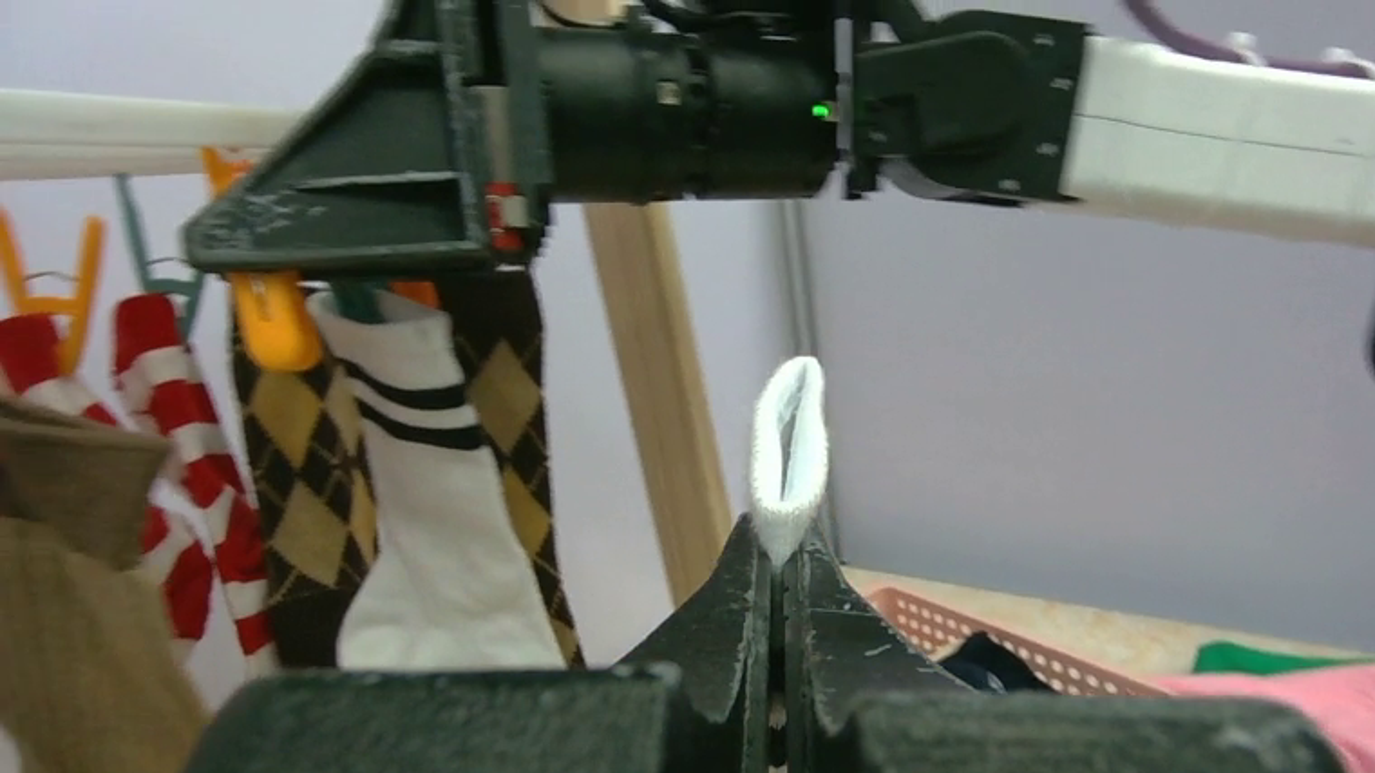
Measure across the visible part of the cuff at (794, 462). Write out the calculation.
True span ≈ 1.4 cm
Endpoints: (749, 462), (827, 462)
Apparent span = 827 - 749 = 78 px
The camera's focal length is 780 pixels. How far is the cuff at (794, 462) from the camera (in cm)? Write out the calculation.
Depth = focal length * true span / apparent span = 780 * 1.4 / 78 = 14.0 cm
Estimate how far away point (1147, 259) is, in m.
0.755
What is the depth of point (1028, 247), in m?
0.818
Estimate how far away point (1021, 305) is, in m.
0.840
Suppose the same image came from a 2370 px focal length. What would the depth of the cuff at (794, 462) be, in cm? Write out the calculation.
Depth = focal length * true span / apparent span = 2370 * 1.4 / 78 = 42.5 cm
